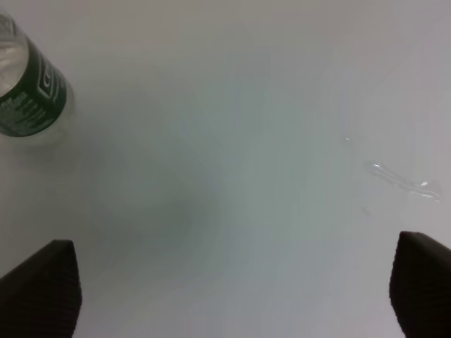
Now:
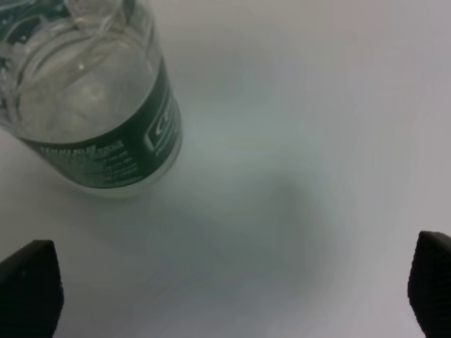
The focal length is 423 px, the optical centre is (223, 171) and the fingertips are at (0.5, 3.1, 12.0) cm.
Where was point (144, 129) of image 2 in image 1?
[35, 83]
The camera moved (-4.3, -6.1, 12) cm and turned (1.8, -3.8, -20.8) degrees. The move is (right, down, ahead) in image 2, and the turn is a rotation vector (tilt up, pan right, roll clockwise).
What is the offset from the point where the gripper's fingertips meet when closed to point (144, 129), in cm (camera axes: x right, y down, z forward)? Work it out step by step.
Same point in image 1: (35, 83)
Lens distortion: small
With the camera's turn undone = (35, 83) rotated by (-1.8, 3.8, 20.8) degrees = (108, 44)
Shift in y = 44 - 129 = -85 px
Pixels from centre = 44 - 171 = -127 px
Depth = (focal length × move down - pixels from centre × move ahead) / shift = (423 × (-6.1) - (-127) × 12) / (-85) = (-2580.3 - (-1524)) / (-85) = -1056.3 / (-85) = 12.4 cm
Right of the camera = (x - centre x) × depth / focal length = (144 - 223) × 12.4 / 423 = -2.3 cm
Down from the camera = (y - centre y) × depth / focal length = (129 - 171) × 12.4 / 423 = -1.2 cm
From the fingertips = (right, down, depth) - fingertips = (-2.3, -1.2, 12.4) - (0.5, 3.1, 12.0) = (-2.8, -4.3, 0.4) cm
If I closed now, would that point be between the fingertips? no
